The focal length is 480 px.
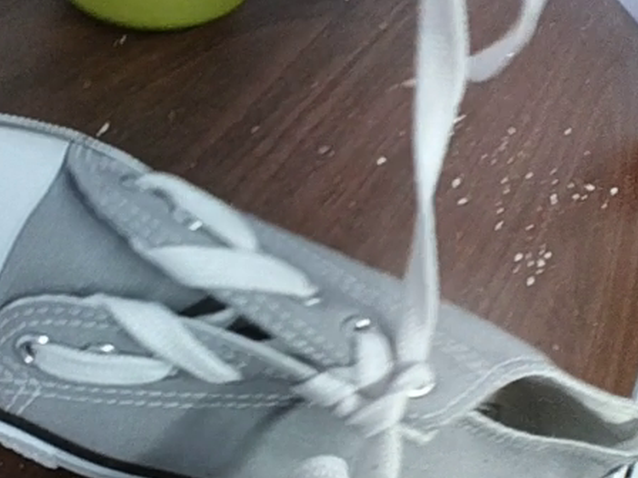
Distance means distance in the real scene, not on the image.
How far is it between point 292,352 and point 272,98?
0.428 ft

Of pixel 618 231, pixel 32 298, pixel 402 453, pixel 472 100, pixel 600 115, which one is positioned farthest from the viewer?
pixel 600 115

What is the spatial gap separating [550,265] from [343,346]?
0.176 meters

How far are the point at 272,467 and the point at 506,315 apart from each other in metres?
0.137

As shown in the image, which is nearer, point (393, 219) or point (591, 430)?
point (591, 430)

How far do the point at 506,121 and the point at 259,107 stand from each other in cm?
15.0

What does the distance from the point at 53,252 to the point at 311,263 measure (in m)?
0.061

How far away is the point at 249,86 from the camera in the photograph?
197 mm

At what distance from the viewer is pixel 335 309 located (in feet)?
0.352

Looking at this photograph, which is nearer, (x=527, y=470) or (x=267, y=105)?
(x=527, y=470)

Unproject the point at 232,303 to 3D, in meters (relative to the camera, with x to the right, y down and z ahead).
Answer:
(-0.018, 0.014, 0.101)

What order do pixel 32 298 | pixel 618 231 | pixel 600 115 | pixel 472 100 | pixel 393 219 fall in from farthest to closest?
pixel 600 115, pixel 618 231, pixel 472 100, pixel 393 219, pixel 32 298

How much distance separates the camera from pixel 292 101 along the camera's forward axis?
20.3 centimetres

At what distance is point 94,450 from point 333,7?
0.233 metres

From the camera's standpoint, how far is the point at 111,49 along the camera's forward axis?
177mm

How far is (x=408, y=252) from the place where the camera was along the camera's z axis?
0.647ft

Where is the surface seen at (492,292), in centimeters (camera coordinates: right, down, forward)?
(7.9, 2.3, 20.9)

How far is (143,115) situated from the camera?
6.77 inches

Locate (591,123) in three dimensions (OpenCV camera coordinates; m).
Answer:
(0.202, -0.088, 0.311)

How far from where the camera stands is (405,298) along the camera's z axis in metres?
0.116

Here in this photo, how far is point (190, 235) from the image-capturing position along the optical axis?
10.3 cm

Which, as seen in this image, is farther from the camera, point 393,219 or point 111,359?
point 393,219

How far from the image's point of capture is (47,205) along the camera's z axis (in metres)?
0.102
